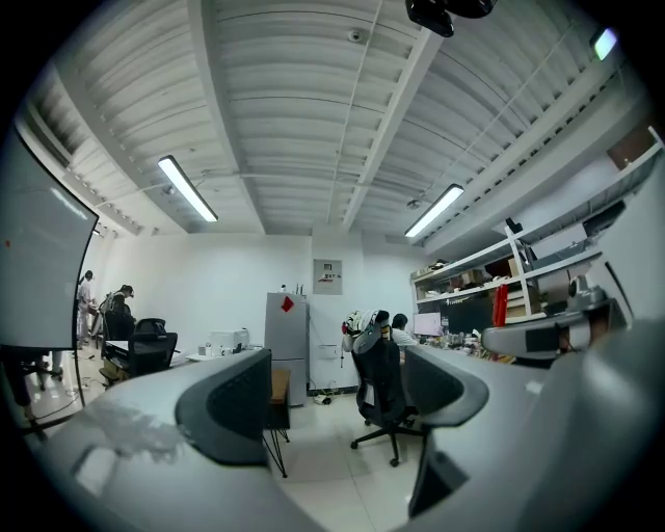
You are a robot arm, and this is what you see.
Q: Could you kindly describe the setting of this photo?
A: It is an indoor room with white walls, a beamed white ceiling and a pale, shiny floor.
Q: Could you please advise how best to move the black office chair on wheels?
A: Roll it gently by its backrest
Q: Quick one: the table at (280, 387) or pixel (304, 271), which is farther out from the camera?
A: Pixel (304, 271) is the more distant one.
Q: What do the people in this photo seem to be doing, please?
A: Possibly working in an office
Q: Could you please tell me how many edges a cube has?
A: Twelve edges
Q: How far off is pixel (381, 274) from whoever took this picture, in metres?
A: Roughly 2.9 meters from the viewpoint.
